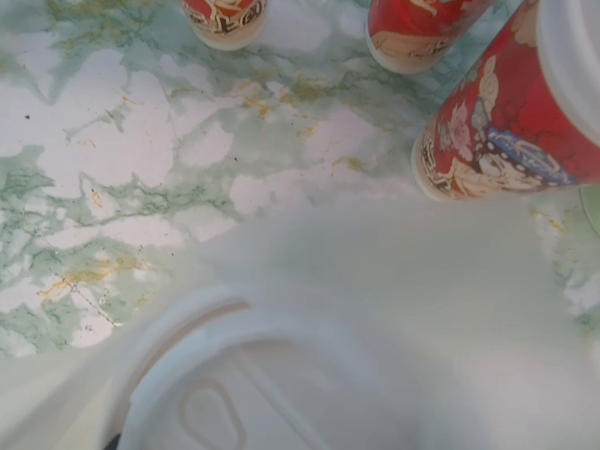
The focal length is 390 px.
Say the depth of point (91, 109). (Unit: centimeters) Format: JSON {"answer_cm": 26.8}
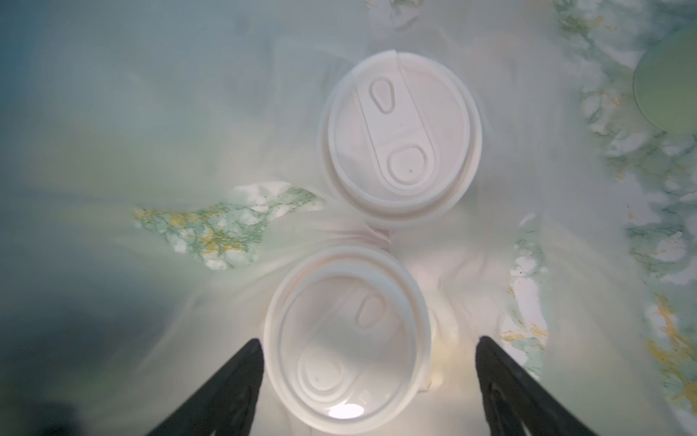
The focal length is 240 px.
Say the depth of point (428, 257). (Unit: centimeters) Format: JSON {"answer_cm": 29.1}
